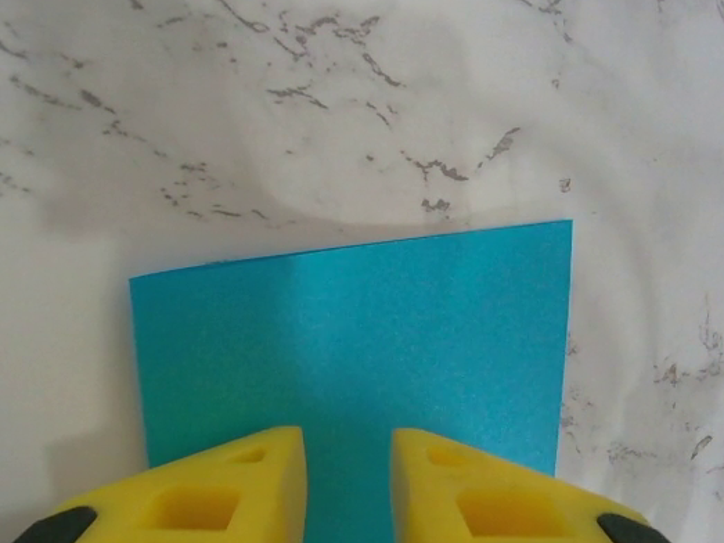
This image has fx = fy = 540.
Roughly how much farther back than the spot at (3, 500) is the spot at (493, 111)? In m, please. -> 0.042
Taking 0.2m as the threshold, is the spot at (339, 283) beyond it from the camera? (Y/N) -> N.
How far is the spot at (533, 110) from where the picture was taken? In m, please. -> 0.115
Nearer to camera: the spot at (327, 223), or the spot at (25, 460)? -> spot at (25, 460)
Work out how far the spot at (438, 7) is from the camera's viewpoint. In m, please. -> 0.096
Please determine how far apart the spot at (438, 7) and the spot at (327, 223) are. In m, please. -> 0.043
